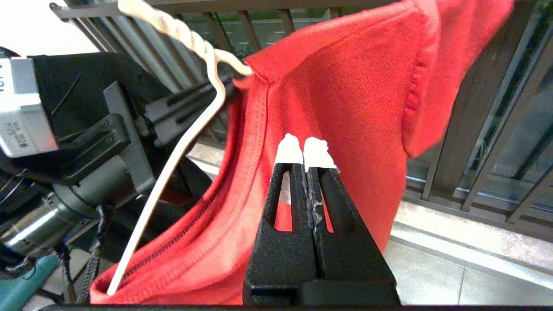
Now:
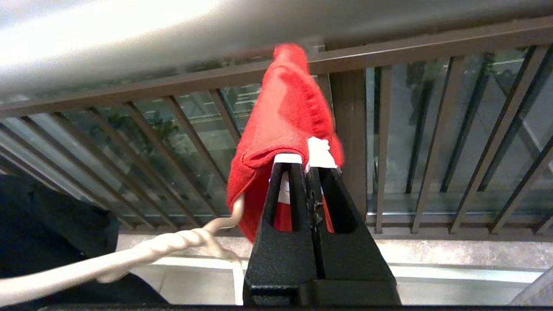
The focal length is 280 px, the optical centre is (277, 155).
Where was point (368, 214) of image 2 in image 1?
[457, 189]
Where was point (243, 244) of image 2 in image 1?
hidden
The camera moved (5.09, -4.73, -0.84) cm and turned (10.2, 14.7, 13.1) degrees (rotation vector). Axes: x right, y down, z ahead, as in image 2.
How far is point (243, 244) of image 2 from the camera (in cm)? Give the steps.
Match in image 1: hidden, so can't triangulate
Depth ~ 118.8 cm
